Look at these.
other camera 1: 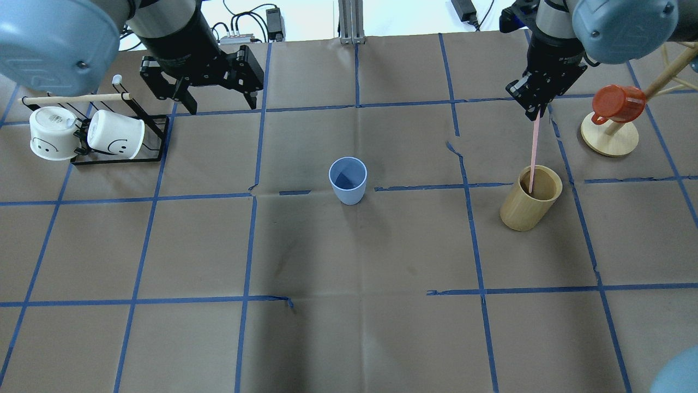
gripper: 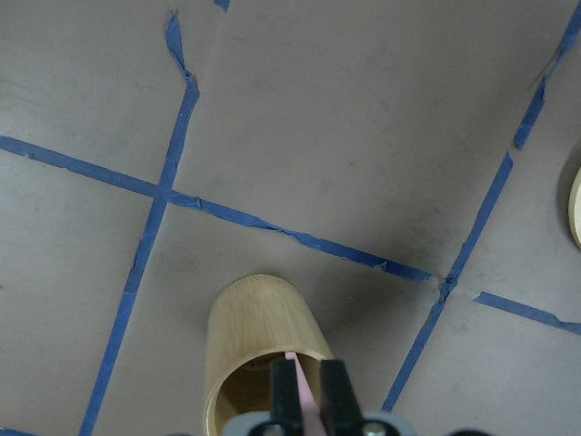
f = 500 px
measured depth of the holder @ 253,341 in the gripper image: 29 centimetres.
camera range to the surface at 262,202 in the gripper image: 37 centimetres.
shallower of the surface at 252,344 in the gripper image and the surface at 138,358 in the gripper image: The surface at 252,344 in the gripper image.
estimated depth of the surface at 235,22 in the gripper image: 33 centimetres.
